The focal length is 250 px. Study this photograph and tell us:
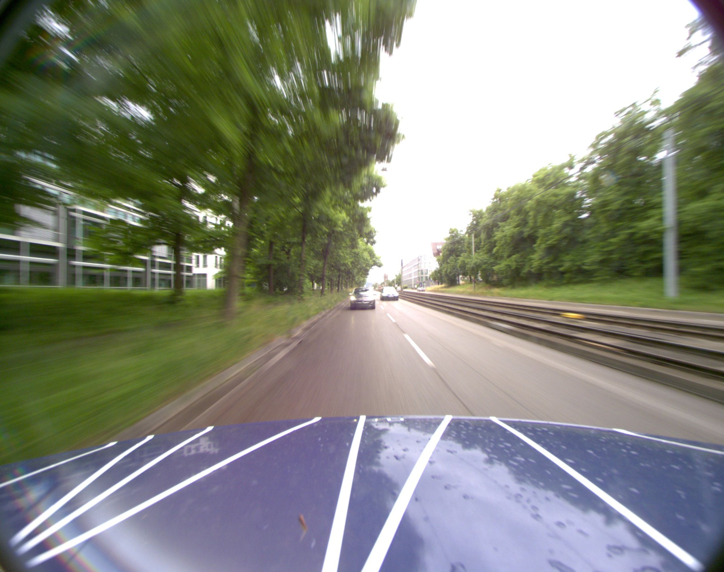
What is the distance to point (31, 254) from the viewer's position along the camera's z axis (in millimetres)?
20139

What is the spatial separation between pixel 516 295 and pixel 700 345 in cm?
2634

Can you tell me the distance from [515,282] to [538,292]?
13759mm

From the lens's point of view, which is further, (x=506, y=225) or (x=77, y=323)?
(x=506, y=225)

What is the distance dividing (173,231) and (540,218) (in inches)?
1417

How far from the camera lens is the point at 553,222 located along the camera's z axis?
1118 inches

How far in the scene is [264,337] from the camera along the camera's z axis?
6689mm

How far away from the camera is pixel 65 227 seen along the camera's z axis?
71.7 ft

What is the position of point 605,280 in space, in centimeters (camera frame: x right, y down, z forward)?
(2243, -77, 2355)

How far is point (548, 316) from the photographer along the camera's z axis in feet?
40.2

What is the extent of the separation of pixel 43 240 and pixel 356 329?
2850 cm

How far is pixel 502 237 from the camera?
35252 mm

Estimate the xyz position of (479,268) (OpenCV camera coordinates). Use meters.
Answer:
(21.84, -3.75, 47.97)

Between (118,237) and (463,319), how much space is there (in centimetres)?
1844

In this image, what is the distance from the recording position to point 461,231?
62865 mm

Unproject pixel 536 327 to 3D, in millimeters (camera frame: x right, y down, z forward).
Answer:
(6496, 1457, 9525)

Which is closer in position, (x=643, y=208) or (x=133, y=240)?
(x=133, y=240)

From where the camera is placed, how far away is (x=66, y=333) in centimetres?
744

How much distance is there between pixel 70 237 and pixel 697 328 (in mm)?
40372

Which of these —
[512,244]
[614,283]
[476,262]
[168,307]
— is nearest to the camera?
[168,307]

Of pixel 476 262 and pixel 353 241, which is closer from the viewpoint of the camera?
pixel 353 241

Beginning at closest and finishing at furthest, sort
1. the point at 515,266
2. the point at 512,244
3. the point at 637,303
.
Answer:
the point at 637,303, the point at 515,266, the point at 512,244

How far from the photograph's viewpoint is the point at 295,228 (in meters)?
13.6
